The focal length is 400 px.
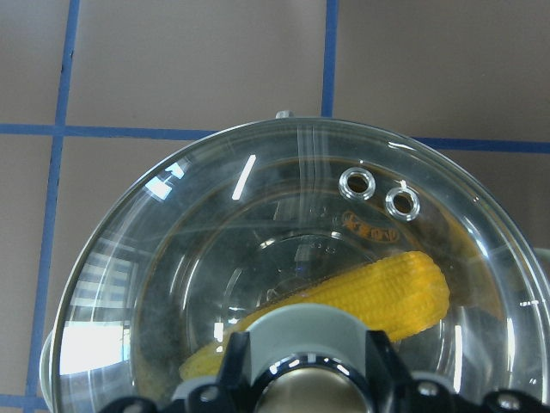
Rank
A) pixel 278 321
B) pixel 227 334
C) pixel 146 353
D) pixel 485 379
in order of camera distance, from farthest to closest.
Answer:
pixel 227 334 > pixel 146 353 > pixel 485 379 > pixel 278 321

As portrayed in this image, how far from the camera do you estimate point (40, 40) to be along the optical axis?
1.232ft

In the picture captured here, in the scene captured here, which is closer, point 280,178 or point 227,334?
point 280,178

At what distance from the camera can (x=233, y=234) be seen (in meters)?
0.270

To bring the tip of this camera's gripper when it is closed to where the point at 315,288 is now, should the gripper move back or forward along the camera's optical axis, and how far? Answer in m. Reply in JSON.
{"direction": "forward", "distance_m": 0.101}

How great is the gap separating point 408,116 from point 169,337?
0.868 feet

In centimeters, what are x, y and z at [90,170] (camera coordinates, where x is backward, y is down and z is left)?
(-35.8, -3.0, 17.1)

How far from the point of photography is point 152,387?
8.99 inches

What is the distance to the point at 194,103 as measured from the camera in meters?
0.361

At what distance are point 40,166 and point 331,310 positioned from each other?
32.0 cm

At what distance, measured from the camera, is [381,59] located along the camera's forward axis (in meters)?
0.359

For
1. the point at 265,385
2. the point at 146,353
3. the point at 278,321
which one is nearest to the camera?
the point at 265,385

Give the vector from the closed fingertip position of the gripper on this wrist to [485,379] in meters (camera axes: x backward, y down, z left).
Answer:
(-0.047, 0.032, -0.096)

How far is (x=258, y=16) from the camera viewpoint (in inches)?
14.50

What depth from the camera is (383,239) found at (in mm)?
252

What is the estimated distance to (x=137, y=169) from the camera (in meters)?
0.356

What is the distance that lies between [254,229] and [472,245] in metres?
0.137

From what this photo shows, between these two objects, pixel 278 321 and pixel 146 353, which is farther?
pixel 146 353

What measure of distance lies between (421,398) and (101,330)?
6.61 inches

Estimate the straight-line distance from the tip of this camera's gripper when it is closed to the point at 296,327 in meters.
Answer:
0.013

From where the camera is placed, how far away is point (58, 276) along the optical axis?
0.348 metres

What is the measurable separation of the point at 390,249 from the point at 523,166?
176mm

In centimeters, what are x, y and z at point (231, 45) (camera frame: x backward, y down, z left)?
(-36.6, -14.6, 4.5)

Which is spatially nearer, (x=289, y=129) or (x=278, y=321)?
(x=278, y=321)

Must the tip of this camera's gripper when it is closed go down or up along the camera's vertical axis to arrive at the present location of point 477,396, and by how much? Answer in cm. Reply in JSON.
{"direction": "down", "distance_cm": 4.1}

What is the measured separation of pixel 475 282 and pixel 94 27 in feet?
1.267

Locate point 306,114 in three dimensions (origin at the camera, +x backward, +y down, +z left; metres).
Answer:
(-0.355, -0.080, -0.023)
